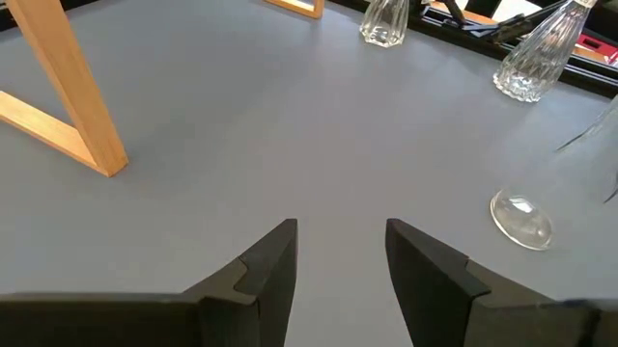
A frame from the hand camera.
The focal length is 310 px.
lateral correction for the vase near column 526, row 75 = Right.
axial distance tip to the vase near column 526, row 75 = 32 centimeters.
